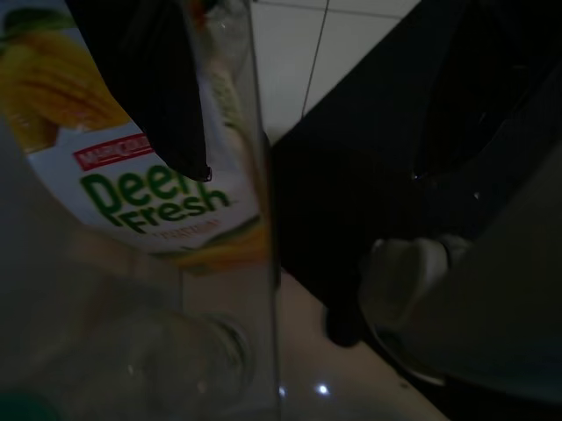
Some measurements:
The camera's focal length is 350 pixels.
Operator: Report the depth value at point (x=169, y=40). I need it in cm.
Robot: 7.2 cm
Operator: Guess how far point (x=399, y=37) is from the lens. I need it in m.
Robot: 0.739 m
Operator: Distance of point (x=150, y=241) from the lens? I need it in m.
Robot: 0.171 m
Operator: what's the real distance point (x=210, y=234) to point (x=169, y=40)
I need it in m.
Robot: 0.114 m
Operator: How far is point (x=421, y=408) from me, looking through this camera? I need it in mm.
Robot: 546 mm
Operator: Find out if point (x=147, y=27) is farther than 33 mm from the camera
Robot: Yes
